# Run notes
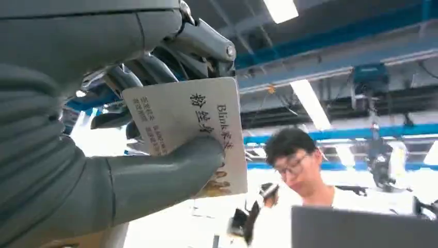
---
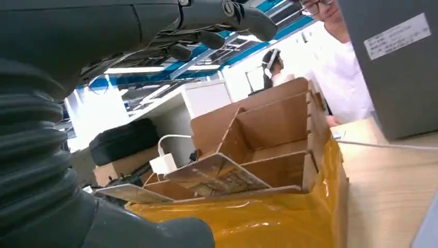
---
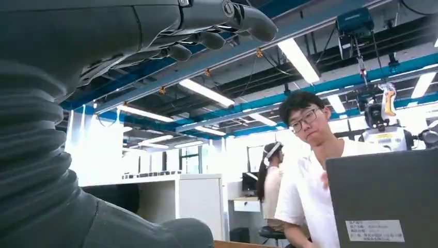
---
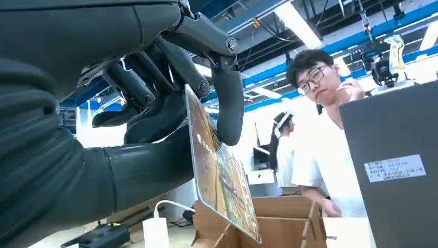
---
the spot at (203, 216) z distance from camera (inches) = 14
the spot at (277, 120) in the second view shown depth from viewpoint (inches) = 11
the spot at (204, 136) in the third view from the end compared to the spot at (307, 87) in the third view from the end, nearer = spot at (307, 87) in the third view from the end
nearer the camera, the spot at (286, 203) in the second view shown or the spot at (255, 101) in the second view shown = spot at (286, 203) in the second view shown
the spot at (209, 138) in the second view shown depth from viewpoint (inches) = 13
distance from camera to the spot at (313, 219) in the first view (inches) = 10
